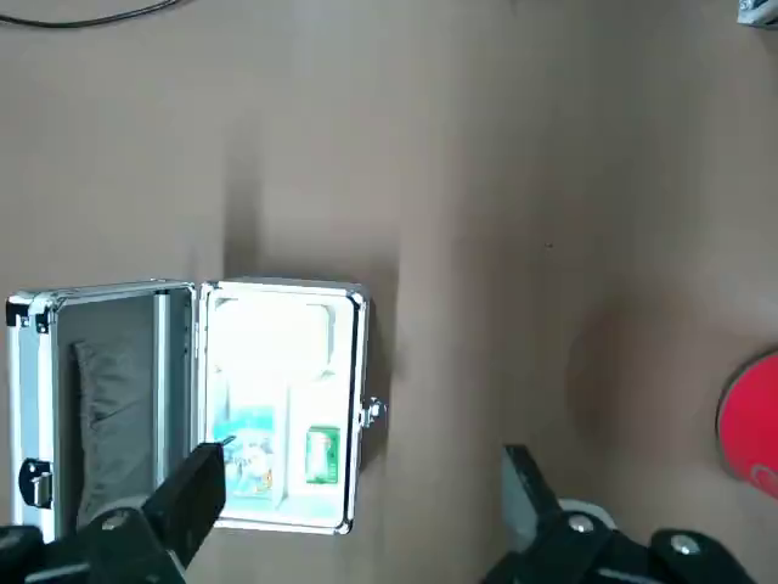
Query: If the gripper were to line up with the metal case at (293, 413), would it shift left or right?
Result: Left
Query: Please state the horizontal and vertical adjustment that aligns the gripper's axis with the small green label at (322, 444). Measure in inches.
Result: Left by 2.7 in / down by 5.7 in
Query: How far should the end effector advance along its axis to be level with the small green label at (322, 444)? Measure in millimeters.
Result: ~322 mm
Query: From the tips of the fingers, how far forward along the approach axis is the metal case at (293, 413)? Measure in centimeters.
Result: ~32.7 cm
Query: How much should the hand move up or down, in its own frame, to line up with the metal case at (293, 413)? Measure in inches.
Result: Down by 4.4 in
